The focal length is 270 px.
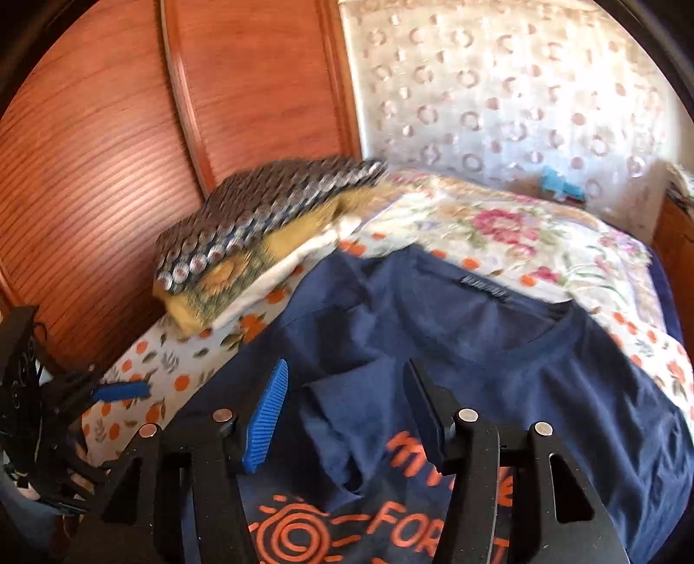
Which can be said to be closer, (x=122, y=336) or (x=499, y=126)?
(x=122, y=336)

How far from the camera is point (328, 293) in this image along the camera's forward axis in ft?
0.799

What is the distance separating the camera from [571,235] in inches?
27.69

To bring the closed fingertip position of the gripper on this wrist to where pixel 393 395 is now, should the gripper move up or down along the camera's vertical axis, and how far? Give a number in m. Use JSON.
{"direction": "down", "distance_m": 0.028}

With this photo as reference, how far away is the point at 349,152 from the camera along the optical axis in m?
1.196

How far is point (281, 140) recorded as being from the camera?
87.8 centimetres

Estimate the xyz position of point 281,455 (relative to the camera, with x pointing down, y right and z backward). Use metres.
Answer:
(0.098, -0.040, -0.139)

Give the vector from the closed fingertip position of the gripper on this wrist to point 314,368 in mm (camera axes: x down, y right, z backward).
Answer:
(16, -25, -57)

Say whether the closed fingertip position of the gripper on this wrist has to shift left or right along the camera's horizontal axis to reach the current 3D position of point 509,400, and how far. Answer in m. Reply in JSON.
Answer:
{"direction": "right", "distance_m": 0.109}

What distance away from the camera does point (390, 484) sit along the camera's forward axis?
4.69 inches

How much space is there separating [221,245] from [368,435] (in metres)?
0.247

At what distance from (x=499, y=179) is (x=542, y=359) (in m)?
1.892

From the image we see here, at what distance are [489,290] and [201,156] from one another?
838 mm

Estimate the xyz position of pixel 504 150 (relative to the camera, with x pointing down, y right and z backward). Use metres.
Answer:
(-0.986, 1.073, -1.419)

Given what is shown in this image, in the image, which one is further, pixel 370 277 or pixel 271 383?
pixel 370 277

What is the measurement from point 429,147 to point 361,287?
197.4 centimetres

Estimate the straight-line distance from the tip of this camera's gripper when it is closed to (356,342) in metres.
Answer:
0.061

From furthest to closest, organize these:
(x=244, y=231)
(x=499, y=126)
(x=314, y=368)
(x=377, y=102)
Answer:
(x=377, y=102), (x=499, y=126), (x=244, y=231), (x=314, y=368)

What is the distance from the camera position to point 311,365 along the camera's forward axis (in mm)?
188

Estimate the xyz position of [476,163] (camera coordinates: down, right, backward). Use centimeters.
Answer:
(-93.9, 92.5, -161.4)

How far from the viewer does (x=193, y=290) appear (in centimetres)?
27.6

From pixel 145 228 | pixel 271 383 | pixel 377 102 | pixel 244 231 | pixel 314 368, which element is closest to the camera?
pixel 271 383

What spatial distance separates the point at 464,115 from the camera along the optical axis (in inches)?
56.43

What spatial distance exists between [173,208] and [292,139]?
52.3 cm

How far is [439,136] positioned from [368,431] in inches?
81.29

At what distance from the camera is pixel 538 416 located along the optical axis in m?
0.133

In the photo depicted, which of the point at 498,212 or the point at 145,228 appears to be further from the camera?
the point at 498,212
